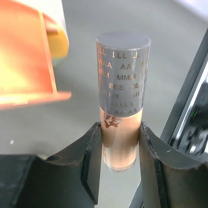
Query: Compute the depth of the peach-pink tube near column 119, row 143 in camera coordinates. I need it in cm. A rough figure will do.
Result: Approximately 13cm.
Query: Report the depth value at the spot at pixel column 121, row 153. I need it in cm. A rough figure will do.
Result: 14cm or so.
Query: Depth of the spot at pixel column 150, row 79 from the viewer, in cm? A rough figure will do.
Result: Looks like 42cm.
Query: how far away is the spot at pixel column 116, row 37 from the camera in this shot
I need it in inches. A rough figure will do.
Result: I'd say 4in.
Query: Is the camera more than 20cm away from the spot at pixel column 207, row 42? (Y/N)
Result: Y
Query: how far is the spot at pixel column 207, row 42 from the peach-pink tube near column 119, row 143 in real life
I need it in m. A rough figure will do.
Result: Estimated: 0.47m.
